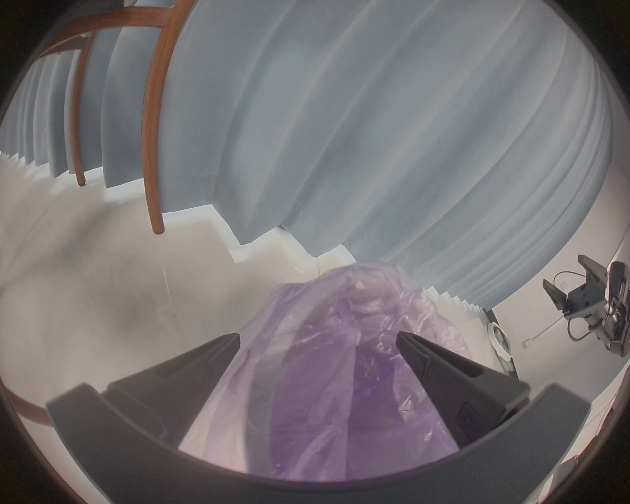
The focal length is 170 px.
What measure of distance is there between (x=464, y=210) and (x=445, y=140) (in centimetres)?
25.3

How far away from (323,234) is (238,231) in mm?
195

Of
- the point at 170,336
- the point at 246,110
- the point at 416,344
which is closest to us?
the point at 416,344

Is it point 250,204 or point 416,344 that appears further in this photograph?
point 250,204

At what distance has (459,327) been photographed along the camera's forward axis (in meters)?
0.770

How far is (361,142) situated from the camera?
28.4 cm

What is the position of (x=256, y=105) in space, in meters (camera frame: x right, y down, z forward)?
(-0.098, -0.247, 0.221)

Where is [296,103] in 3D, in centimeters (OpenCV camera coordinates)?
(-2.4, -20.6, 18.7)

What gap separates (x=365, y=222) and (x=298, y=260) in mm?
228

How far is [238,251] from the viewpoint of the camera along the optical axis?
38.5 cm

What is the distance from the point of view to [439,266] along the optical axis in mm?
637

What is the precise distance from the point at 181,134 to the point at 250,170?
0.146 m

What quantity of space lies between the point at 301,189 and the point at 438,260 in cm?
63.7

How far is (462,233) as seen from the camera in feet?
1.485

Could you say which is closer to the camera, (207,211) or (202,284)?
(202,284)

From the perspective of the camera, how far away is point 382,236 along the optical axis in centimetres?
47.3

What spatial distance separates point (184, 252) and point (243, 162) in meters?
0.221

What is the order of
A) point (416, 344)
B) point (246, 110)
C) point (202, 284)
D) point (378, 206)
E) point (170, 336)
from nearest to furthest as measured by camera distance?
1. point (416, 344)
2. point (170, 336)
3. point (246, 110)
4. point (202, 284)
5. point (378, 206)

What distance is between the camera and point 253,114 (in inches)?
9.01

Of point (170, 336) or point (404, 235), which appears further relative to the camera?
point (404, 235)

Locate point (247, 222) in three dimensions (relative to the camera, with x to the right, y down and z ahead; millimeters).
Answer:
(-132, -59, 320)

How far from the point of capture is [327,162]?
0.336 m

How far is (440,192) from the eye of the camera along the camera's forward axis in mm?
345
